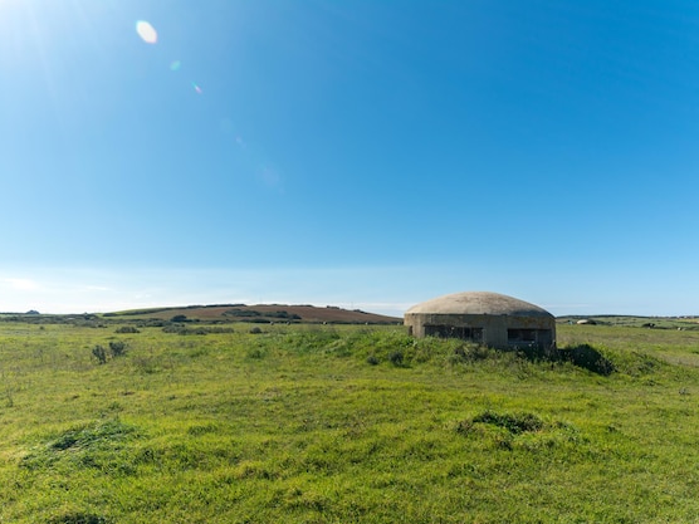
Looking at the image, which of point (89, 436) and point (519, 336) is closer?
point (89, 436)

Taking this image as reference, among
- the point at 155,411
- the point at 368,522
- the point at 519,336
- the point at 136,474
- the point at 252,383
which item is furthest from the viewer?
the point at 519,336

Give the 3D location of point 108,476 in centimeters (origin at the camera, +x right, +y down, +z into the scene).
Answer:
(-452, 405, 728)

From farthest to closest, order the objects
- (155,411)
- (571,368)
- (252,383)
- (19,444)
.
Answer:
(571,368) → (252,383) → (155,411) → (19,444)

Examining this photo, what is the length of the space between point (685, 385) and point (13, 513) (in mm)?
22036

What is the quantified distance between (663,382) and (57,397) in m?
23.4

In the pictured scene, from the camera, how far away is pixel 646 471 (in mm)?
7867

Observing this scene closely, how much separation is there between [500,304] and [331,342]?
9855 millimetres

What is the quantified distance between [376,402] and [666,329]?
205ft

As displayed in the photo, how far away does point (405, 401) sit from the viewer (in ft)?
39.7

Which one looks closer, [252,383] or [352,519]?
[352,519]

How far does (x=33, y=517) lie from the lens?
5.99 m

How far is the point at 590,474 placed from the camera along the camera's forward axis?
303 inches

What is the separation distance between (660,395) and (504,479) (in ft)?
36.0

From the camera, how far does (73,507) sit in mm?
6208

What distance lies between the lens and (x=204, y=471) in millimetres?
7553

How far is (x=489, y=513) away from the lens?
630 centimetres

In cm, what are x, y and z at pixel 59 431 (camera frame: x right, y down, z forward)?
(-708, 417, 945)

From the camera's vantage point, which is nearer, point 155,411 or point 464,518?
point 464,518

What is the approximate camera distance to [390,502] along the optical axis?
21.5 feet

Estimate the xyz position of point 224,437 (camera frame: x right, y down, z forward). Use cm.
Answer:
(-294, 415, 918)

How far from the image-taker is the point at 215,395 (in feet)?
43.5

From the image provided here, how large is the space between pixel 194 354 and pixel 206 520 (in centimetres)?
1825
